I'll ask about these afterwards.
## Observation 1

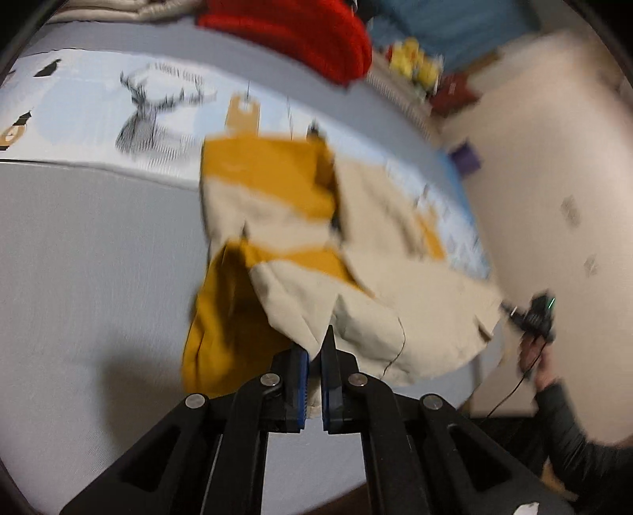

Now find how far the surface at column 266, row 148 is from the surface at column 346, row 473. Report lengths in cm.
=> Approx. 44.7 cm
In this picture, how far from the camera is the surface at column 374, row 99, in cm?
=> Approx. 82.5 cm
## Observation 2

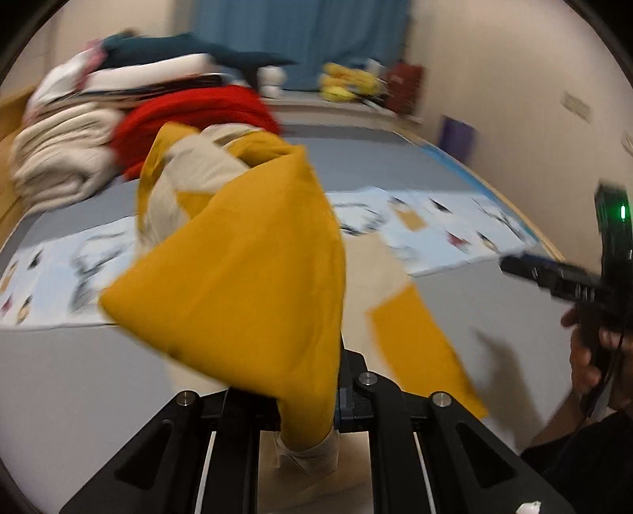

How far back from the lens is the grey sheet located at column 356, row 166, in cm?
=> Approx. 76.2 cm
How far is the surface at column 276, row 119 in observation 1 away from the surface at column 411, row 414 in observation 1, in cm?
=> Approx. 44.9 cm
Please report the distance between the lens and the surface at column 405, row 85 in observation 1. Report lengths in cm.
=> Approx. 102.6 cm
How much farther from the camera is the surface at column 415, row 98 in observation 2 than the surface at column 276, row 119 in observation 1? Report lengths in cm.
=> 73.9 cm
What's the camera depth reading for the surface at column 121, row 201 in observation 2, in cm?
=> Approx. 52.3 cm
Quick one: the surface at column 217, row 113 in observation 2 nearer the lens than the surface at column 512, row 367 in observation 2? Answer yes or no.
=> No
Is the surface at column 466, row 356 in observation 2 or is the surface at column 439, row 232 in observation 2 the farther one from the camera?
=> The surface at column 439, row 232 in observation 2
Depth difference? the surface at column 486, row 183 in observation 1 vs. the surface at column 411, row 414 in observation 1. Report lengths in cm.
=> Approx. 114.7 cm
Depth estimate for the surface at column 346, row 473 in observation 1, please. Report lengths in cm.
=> Approx. 23.0 cm
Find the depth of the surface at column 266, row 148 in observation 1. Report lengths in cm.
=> Approx. 30.2 cm
